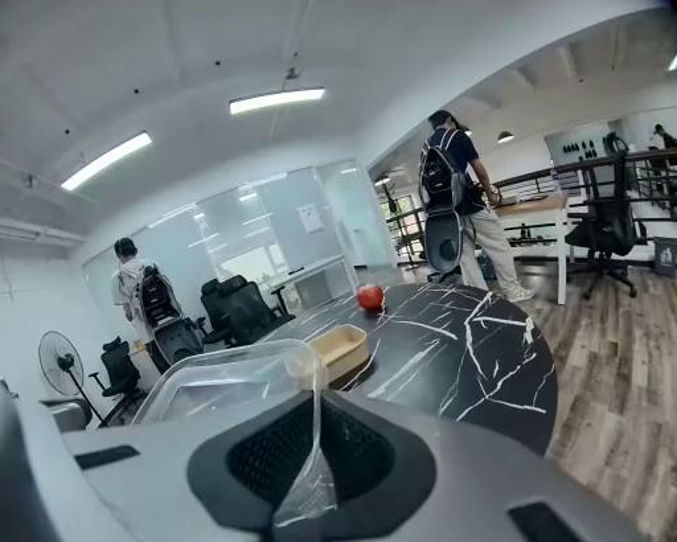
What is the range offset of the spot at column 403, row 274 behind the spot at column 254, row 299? 1.48 meters
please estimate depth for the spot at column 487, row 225 1.37 meters
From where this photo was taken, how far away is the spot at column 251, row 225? 3.07 meters
